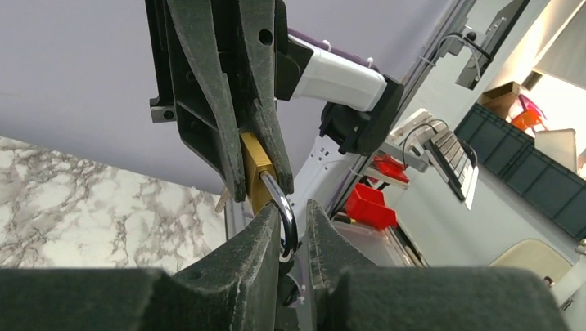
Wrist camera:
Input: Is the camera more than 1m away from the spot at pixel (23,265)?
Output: nope
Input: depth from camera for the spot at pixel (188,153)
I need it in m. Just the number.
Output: 0.857
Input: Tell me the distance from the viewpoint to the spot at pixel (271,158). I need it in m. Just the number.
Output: 0.169
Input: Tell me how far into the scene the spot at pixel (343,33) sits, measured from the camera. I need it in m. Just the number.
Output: 0.776
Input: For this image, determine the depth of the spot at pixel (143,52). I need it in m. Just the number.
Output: 0.724
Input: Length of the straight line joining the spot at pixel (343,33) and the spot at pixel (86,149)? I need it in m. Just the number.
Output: 0.622
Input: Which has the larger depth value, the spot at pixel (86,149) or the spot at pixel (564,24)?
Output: spot at pixel (564,24)
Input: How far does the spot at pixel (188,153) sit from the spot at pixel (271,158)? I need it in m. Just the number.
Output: 0.728
